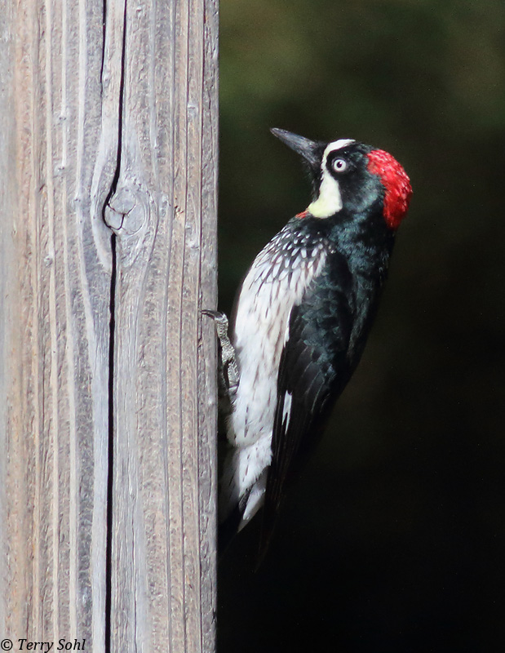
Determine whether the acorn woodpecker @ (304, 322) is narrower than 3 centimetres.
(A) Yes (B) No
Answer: (B)
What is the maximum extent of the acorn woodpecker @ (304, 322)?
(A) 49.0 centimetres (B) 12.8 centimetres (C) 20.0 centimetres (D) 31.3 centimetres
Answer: (C)
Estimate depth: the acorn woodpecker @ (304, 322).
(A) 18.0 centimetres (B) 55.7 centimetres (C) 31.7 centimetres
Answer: (B)
